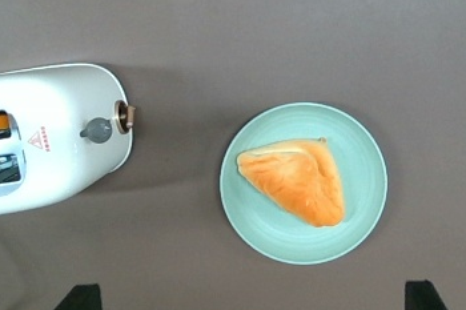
Input: How far left or right should I steer the arm to line up with the toaster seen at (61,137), in millimetres?
Output: left: 202 mm
Input: How far in front of the tool tip does the toaster sit along the tool axis, ignoring sideways offset, in millimetres?
Output: roughly 314 mm
